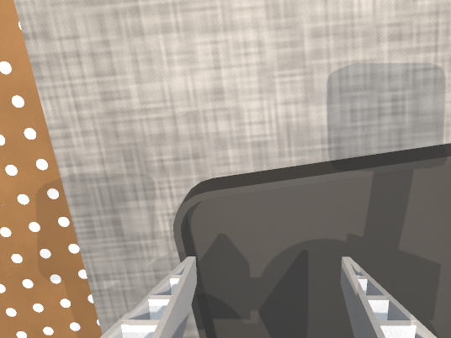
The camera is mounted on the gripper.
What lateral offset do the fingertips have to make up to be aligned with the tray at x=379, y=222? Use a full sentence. The left/right displacement of the tray relative to the tool tip is 7.1 cm right.
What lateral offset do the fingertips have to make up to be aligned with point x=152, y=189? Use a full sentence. The left/right displacement of point x=152, y=189 relative to the tool tip is 7.4 cm left.
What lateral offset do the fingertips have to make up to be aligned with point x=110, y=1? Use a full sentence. The left/right displacement of point x=110, y=1 relative to the tool tip is 8.7 cm left.
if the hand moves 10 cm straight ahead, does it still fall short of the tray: no
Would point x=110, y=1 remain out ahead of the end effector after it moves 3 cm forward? yes
